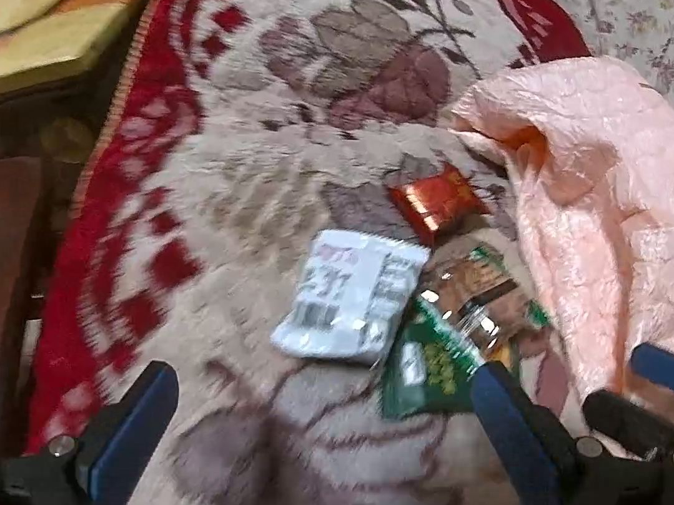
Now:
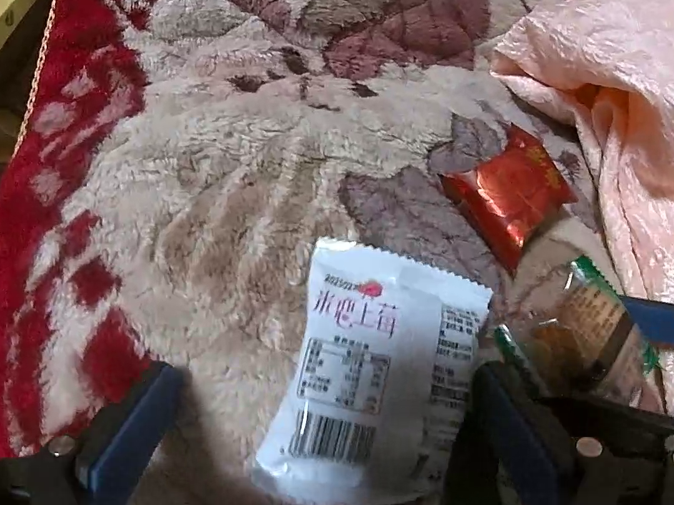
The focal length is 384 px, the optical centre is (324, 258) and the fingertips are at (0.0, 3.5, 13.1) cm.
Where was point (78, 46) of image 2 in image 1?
[156, 81]
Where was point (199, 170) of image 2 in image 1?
[238, 171]
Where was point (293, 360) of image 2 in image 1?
[283, 273]
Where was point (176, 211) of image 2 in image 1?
[222, 191]
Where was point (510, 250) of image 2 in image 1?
[428, 234]
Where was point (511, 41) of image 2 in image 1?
[463, 104]
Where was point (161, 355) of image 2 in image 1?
[203, 261]
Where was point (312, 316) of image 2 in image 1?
[311, 258]
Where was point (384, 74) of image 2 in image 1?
[366, 127]
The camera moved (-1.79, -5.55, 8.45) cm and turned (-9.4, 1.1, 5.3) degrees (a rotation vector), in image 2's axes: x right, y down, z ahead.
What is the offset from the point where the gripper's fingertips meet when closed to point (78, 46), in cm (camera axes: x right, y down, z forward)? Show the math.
Same point in image 1: (156, 81)
Lens distortion: too large to triangulate
Depth: about 17.3 cm
Right of the camera: about -15.1 cm
Down from the camera: about -13.0 cm
From the fingertips = (right, down, depth) - fingertips = (-15.1, -13.0, 17.3) - (0.0, 3.5, 13.1) = (-15.1, -16.5, 4.2) cm
Between the fingers? no
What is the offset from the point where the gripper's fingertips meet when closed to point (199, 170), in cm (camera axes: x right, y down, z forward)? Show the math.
Same point in image 1: (238, 171)
Lens distortion: small
With the camera's turn undone = (238, 171) rotated by (9.4, -1.1, -5.3) degrees = (214, 110)
Parallax in y = 110 - 170 = -60 px
Pixels from centre = 110 - 258 = -148 px
Depth = (focal length * move down - pixels from centre * move ahead) / parallax = (384 * (-5.55) - (-148) * 8.45) / (-60) = (-2131.2 - (-1250.6)) / (-60) = -880.6 / (-60) = 14.7 cm
Right of the camera: about -5.1 cm
Down from the camera: about -3.6 cm
From the fingertips = (right, down, depth) - fingertips = (-5.1, -3.6, 14.7) - (0.0, 3.5, 13.1) = (-5.1, -7.1, 1.6) cm
Between the fingers? no
